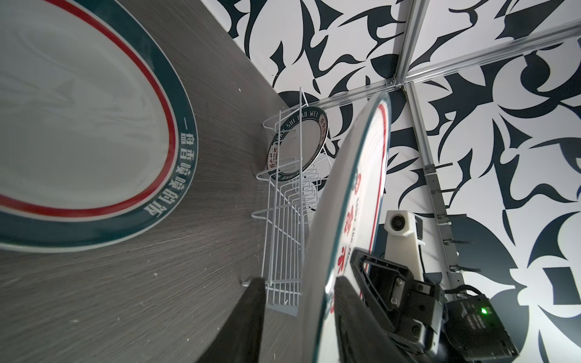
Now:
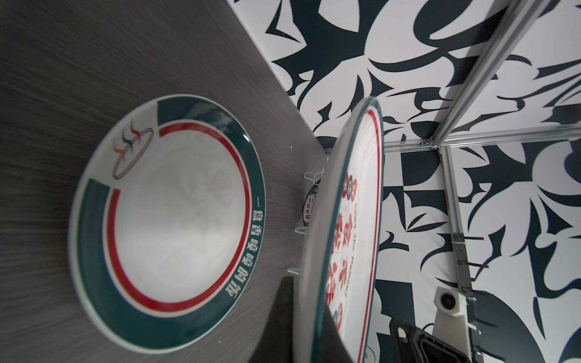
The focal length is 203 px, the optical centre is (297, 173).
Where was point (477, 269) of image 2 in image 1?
[450, 195]
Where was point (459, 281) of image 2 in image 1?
[435, 210]
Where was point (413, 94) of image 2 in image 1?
[365, 19]
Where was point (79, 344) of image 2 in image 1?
out of view
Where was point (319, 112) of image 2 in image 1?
[271, 58]
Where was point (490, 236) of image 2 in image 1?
[459, 162]
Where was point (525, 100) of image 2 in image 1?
[476, 10]
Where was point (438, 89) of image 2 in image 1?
[389, 8]
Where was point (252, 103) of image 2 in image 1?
[168, 21]
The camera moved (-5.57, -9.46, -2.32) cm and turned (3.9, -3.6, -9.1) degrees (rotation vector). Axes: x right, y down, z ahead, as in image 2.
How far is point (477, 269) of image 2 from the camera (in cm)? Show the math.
Same point in image 1: (450, 195)
Lens distortion: small, but non-square pixels can throw off triangulation
Depth by eye ≈ 66.3 cm
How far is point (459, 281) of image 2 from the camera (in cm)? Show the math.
Same point in image 1: (435, 210)
Lens distortion: small, but non-square pixels can throw off triangulation
Depth by eye ≈ 66.2 cm
